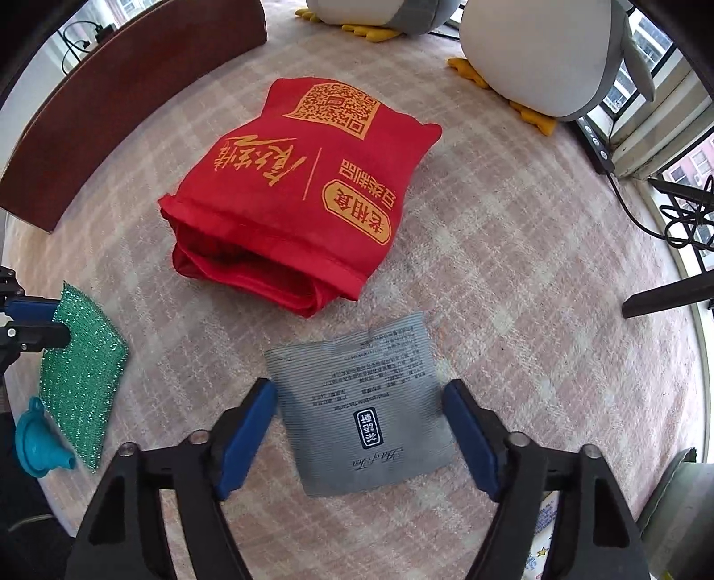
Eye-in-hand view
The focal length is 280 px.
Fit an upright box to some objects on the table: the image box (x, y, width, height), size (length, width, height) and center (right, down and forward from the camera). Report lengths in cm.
1. red fabric bag: [159, 78, 282, 239], [11.4, 9.2, 4.8], [-2.4, -4.8, 11.4] cm

